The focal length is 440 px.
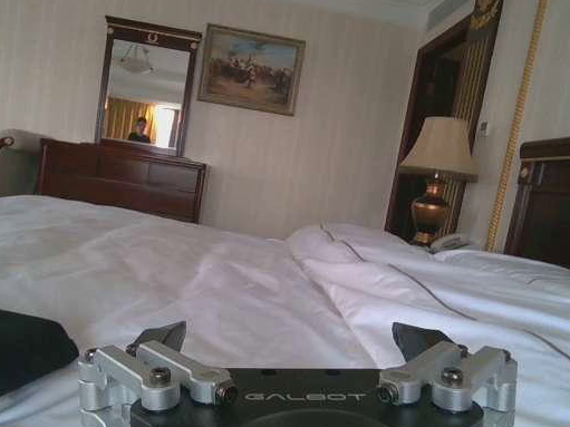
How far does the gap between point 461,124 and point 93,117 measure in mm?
2724

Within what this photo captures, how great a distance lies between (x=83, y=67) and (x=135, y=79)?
1.406 ft

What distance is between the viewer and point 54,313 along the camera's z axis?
55.3cm

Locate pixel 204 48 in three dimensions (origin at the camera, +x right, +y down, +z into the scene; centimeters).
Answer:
(-64.6, -132.4, 352.3)

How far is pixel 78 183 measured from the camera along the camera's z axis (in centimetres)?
304.9

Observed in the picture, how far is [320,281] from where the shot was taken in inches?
38.16

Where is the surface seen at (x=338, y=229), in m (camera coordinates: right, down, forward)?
(0.190, 0.057, 1.563)

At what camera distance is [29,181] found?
3163 mm

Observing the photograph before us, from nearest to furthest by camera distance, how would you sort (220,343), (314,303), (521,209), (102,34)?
(220,343), (314,303), (521,209), (102,34)

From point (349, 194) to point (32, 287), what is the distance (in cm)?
328.5

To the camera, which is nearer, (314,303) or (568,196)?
(314,303)

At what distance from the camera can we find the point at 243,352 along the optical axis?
54.0 centimetres

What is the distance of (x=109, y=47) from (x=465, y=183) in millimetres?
2783

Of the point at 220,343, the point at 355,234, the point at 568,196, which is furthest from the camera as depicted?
the point at 568,196

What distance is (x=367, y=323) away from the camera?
25.87 inches

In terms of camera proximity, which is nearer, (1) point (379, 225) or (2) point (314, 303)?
(2) point (314, 303)

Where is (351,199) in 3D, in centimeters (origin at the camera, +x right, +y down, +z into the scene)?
(57.0, -12.0, 376.9)

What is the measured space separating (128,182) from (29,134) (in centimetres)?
71.5

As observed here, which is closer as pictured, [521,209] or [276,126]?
[521,209]

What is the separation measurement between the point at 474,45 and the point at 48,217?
2.62 metres

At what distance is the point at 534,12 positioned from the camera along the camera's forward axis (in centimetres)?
223.9

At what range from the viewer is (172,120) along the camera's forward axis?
3.50m

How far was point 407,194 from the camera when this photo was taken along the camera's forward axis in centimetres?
369.0
